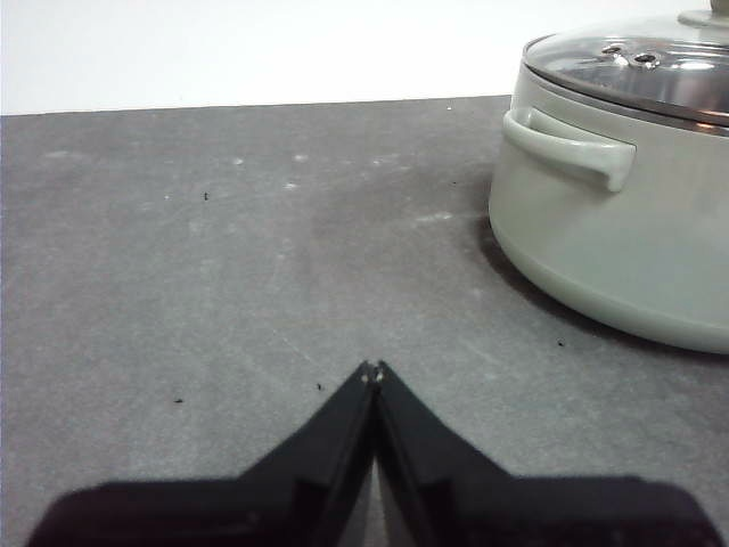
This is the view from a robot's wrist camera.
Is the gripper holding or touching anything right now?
No, it looks empty
Estimate the distance that separates the pot at (616, 228) and the spot at pixel (411, 262).
The distance separating the pot at (616, 228) and the spot at pixel (411, 262) is roughly 0.149m.
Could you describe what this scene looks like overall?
A pale, rounded cooking pot with a clear lid sits at the right on a scuffed grey surface with a few dark specks. A plain white background runs along the top, and the dark fingers of a gripper reach in from the bottom.
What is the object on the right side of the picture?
A pale pot with a glass lid
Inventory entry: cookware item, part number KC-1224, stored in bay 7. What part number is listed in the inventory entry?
The part number listed is KC-1224.
Estimate how far from the lens the pot at (616, 228) is.
The pot at (616, 228) appears at a camera distance of 0.268m.
camera to the spot at pixel (703, 332) distance pls
The scene depth at the spot at pixel (703, 332) is 0.270m.
Camera-to-spot at pixel (3, 244) range?
The estimated depth of the spot at pixel (3, 244) from the camera is 0.383m.
